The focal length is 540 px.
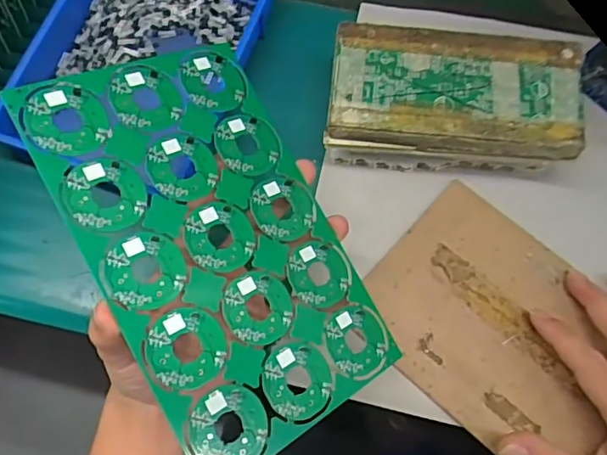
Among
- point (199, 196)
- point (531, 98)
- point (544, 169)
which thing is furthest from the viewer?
point (544, 169)

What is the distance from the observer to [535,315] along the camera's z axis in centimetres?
35.9

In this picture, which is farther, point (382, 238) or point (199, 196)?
point (382, 238)

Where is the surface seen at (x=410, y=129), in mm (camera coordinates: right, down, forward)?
(69, -63, 349)

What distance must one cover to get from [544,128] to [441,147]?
2.55 inches

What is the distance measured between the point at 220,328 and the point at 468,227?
20.0cm

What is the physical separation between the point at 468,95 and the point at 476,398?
0.199 m

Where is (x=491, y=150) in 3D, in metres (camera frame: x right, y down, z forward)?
(0.125, -0.051, 0.360)

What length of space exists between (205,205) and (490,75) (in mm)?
210

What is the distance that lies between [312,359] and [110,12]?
1.077 ft

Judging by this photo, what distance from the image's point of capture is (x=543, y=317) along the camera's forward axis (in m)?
0.356

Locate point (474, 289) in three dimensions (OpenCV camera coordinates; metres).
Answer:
(0.118, 0.043, 0.373)

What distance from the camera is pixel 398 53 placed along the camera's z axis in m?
0.366

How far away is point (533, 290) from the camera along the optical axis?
1.209 ft

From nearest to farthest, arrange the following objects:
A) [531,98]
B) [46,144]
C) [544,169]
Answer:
1. [46,144]
2. [531,98]
3. [544,169]

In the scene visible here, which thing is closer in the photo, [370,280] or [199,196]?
[199,196]

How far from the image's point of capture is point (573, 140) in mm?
342

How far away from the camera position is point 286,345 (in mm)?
287

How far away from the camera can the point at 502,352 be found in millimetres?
361

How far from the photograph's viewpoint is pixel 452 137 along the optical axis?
1.142 ft

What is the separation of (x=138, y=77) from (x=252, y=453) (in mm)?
206

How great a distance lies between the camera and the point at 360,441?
0.578 meters

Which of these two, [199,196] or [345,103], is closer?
[199,196]
